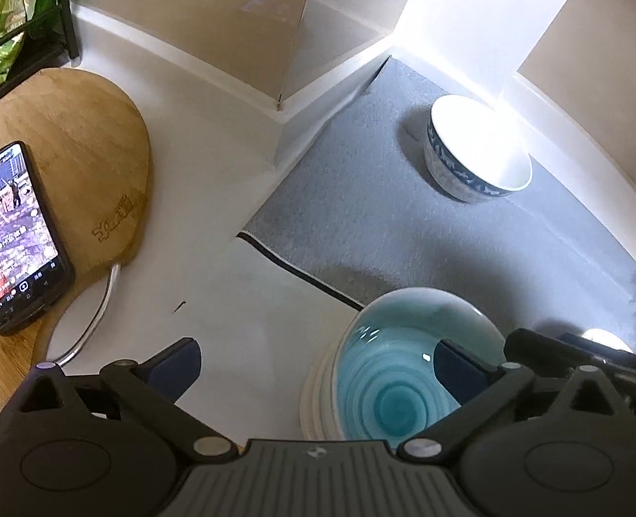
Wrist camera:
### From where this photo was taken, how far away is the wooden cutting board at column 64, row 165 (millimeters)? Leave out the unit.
254

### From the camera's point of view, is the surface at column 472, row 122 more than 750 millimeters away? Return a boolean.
false

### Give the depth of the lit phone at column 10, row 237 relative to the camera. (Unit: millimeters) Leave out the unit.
213

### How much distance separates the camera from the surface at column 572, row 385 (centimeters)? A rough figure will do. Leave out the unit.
7

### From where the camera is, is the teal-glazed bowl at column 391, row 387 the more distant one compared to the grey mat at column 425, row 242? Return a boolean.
false

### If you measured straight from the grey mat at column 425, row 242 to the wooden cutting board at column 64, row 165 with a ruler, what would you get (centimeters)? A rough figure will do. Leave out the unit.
33

